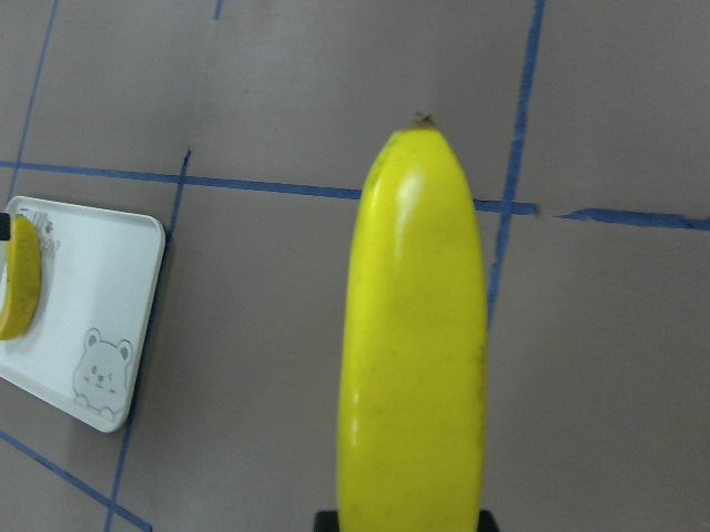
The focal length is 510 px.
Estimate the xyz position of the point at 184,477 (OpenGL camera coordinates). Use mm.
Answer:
(-187, -232, -558)

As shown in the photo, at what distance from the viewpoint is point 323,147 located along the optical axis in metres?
0.530

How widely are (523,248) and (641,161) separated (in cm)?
10.6

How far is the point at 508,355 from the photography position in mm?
407

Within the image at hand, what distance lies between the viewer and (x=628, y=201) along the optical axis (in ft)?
1.249

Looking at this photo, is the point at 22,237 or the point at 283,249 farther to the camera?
the point at 22,237

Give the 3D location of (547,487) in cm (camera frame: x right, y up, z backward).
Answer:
(14.2, -16.5, -38.0)

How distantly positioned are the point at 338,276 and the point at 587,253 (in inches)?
8.72

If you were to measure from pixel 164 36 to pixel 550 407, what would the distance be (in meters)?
0.656

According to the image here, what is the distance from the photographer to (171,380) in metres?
0.591

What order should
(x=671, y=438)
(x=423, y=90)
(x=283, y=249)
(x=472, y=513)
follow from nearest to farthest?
1. (x=472, y=513)
2. (x=671, y=438)
3. (x=423, y=90)
4. (x=283, y=249)

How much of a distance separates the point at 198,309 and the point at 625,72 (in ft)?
1.564

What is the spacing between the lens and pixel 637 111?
15.22 inches

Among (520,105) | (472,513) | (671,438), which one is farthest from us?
(520,105)

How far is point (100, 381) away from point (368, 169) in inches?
17.33

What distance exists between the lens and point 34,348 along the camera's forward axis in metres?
0.732

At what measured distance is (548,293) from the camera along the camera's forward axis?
399 millimetres

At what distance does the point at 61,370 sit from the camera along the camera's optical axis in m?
0.693

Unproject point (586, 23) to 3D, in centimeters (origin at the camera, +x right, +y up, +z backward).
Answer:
(18.6, 19.5, -41.5)

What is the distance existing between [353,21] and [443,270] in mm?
484

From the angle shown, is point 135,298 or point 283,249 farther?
point 135,298

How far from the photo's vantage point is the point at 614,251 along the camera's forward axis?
380 mm

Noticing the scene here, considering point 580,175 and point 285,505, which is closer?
point 580,175
